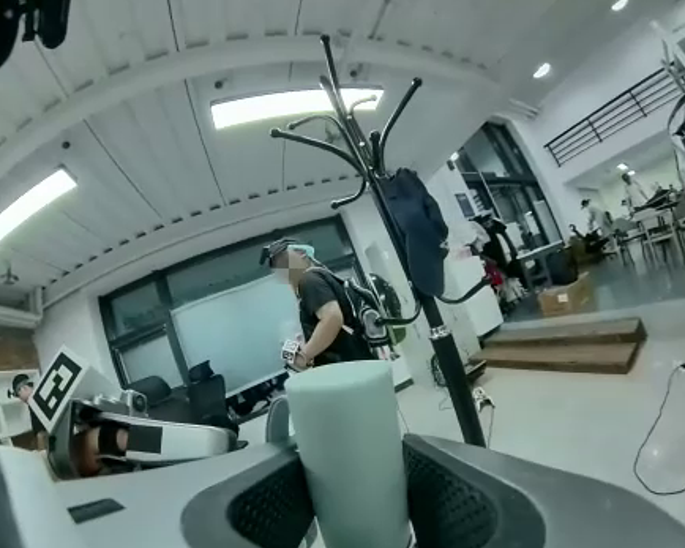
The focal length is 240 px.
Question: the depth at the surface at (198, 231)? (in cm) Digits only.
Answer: 270.2

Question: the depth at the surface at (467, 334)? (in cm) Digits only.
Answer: 267.2

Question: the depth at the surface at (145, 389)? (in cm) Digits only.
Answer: 117.9

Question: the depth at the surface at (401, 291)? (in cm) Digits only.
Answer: 264.9

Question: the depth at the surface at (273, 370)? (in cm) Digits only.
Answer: 291.5

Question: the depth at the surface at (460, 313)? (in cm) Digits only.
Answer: 273.4

